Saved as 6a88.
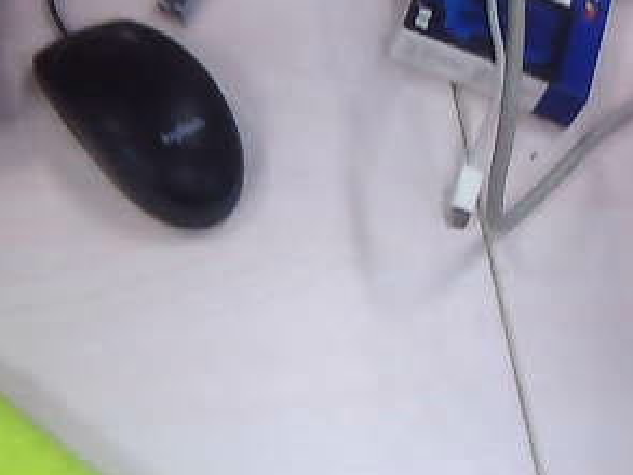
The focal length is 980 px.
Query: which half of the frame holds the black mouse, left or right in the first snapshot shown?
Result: Left.
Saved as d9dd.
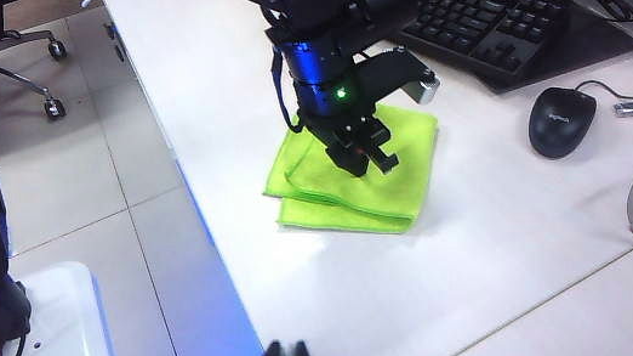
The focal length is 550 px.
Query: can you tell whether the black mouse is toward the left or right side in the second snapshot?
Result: Right.
